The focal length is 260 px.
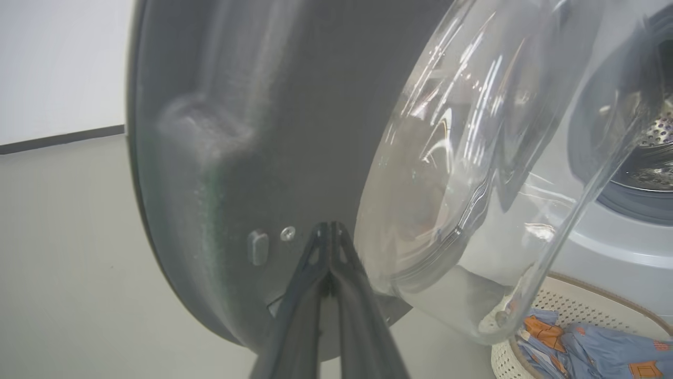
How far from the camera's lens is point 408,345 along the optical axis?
506mm

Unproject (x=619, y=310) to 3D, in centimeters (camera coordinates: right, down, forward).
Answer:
(52.2, 23.6, 44.4)

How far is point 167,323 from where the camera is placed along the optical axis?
0.542 m

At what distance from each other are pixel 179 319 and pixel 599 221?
0.809m

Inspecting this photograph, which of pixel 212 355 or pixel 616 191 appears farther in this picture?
pixel 212 355

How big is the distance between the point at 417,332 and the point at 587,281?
1.092 ft

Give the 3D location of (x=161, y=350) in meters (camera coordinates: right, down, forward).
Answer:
(-0.339, 0.333, 0.500)

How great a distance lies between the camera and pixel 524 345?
1.441ft

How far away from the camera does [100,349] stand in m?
0.483

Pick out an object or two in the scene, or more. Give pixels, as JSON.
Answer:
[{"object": "dark baseboard", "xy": [58, 139]}]

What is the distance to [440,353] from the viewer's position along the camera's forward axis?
495mm

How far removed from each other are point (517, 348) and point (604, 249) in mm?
226

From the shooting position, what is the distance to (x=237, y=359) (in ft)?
1.594

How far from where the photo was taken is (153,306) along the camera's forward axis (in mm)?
572

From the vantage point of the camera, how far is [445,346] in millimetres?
504

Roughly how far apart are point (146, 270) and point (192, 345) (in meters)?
0.240

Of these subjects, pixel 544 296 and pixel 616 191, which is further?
pixel 544 296
